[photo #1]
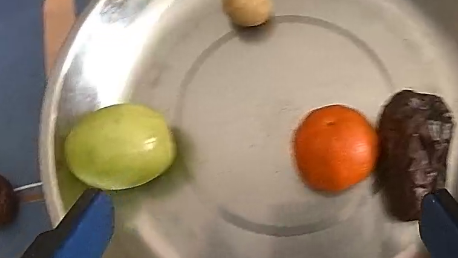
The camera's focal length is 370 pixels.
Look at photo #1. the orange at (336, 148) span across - 3.4 cm.
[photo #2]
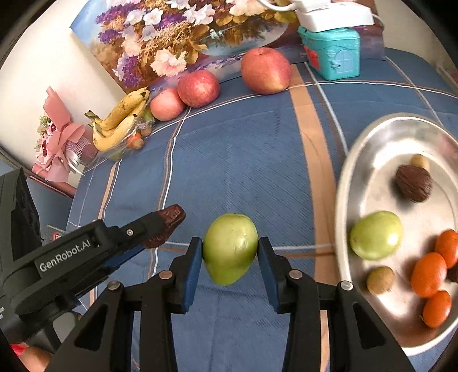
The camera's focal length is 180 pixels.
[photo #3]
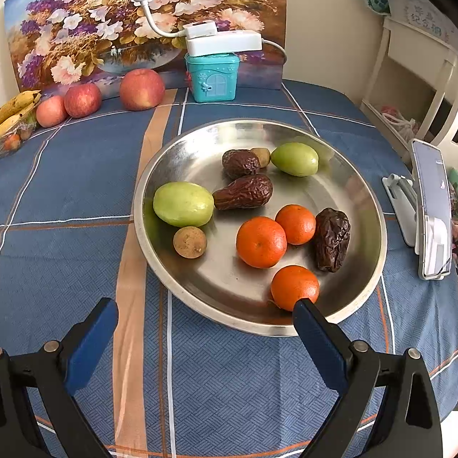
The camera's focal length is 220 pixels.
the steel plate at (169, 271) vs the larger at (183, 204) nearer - The steel plate.
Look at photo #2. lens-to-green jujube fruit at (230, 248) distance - 10.4 cm.
